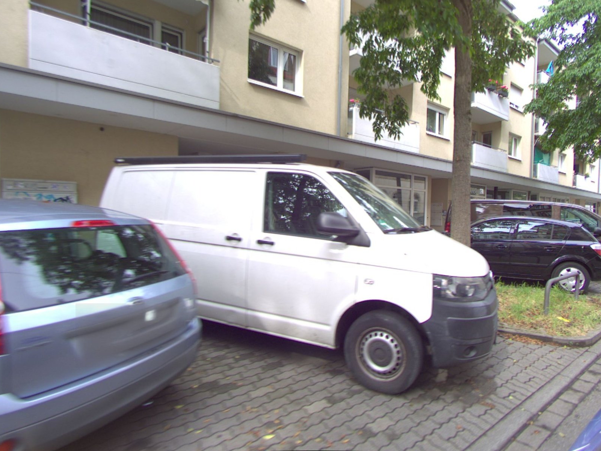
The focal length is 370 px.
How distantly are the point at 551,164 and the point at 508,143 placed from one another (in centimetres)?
342

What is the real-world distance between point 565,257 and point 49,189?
32.8ft

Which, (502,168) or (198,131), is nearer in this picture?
(198,131)

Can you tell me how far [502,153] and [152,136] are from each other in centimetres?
1762

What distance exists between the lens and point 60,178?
25.3ft

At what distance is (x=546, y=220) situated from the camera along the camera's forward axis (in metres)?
7.39

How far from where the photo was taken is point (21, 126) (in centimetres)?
730

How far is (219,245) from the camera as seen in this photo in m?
3.83

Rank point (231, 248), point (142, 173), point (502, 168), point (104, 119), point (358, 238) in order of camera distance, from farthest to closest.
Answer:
point (502, 168)
point (104, 119)
point (142, 173)
point (231, 248)
point (358, 238)

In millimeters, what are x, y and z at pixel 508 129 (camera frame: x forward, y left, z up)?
(20416, -11705, 5178)

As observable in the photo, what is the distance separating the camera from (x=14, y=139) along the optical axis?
723 centimetres

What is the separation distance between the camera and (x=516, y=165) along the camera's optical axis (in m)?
21.3

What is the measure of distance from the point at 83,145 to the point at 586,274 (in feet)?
34.0

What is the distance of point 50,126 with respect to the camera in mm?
7564

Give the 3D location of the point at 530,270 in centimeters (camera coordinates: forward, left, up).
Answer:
(732, -462, -87)

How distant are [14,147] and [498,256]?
31.7ft

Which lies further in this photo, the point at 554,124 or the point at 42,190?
the point at 554,124

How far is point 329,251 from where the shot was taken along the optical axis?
10.8 feet

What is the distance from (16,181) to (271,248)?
19.9 feet

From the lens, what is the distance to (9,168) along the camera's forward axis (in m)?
7.22

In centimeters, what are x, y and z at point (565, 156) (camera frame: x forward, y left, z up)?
(2722, -1998, 498)

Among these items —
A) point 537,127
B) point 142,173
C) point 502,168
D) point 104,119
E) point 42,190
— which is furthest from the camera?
point 537,127

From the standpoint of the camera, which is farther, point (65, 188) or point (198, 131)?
point (198, 131)
